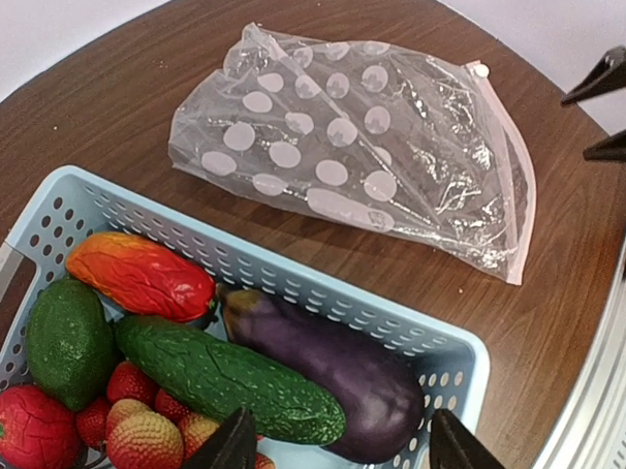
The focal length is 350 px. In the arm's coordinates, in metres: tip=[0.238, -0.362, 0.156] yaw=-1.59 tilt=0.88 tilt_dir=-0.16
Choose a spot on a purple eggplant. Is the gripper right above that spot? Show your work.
Purple eggplant: pixel (375, 386)
Where the gripper would land: (323, 418)
Offset right in the picture ≈ 0.032 m
Offset up in the picture ≈ 0.016 m
Picture right, in the arm's axes = (cos(yaw), sin(yaw)) = (cos(-1.59), sin(-1.59)) = (-0.019, -1.000)
Picture up, in the arm's axes = (-sin(yaw), cos(yaw)) = (1.000, -0.019)
Move = offset right × picture right + offset up × picture up = 0.032 × (-0.019, -1.000) + 0.016 × (1.000, -0.019) = (0.015, -0.032) m
Goal = tip + move = (0.238, -0.362) + (0.015, -0.032) = (0.253, -0.394) m
Length of the move = √(0.015² + (-0.032)²) = 0.035 m
Lined up (within 0.02 m)? 0.035 ≥ 0.02, so no
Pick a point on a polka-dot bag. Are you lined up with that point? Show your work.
Polka-dot bag: pixel (379, 137)
Where the gripper would land: (323, 418)
Offset right in the picture ≈ 0.053 m
Offset up in the picture ≈ 0.223 m
Picture right, in the arm's axes = (cos(yaw), sin(yaw)) = (cos(-1.59), sin(-1.59)) = (-0.019, -1.000)
Picture up, in the arm's axes = (-sin(yaw), cos(yaw)) = (1.000, -0.019)
Move = offset right × picture right + offset up × picture up = 0.053 × (-0.019, -1.000) + 0.223 × (1.000, -0.019) = (0.222, -0.057) m
Goal = tip + move = (0.238, -0.362) + (0.222, -0.057) = (0.460, -0.419) m
Length of the move = √(0.222² + (-0.057)²) = 0.229 m
Lined up (within 0.02 m)? 0.229 ≥ 0.02, so no
